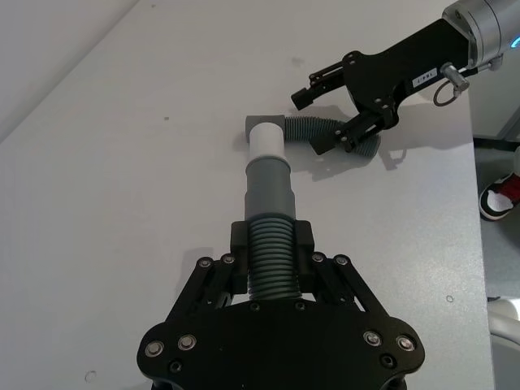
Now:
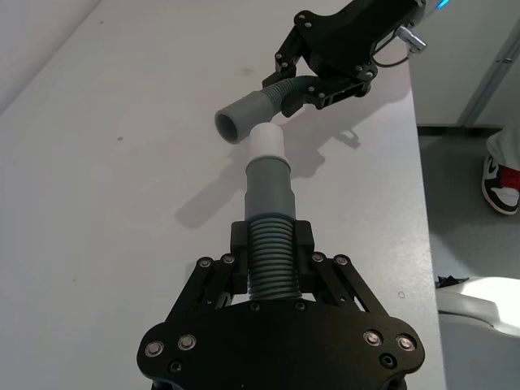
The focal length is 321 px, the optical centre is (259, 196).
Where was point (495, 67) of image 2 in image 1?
out of view
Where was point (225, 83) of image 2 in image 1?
[272, 74]
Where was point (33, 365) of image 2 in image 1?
[81, 329]
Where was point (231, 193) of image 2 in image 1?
hidden
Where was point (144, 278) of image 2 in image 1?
[187, 257]
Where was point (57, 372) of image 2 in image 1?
[102, 338]
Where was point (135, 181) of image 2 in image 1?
[181, 163]
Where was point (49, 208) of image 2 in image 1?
[99, 182]
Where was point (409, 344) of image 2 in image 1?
on the gripper
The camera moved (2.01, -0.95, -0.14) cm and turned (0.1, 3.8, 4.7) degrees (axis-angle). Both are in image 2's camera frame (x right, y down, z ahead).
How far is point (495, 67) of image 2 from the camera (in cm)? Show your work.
In image 1: out of view, so can't triangulate
Estimated depth ≈ 130.0 cm
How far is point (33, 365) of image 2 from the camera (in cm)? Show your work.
In image 1: (81, 329)
Lens distortion: small
Corrected for the turn = (81, 329) rotated by (-0.1, -3.8, -4.7) degrees = (64, 351)
Shift in x = 64 − 33 = 31 px
Pixels from centre = 64 − 259 = -195 px
Depth = (focal length × move right − pixels from centre × move ahead) ÷ shift = (321 × 2.01 − (-195) × (-0.14)) ÷ 31 = (645.21 − 27.3) ÷ 31 = 617.91 ÷ 31 = 19.9 cm
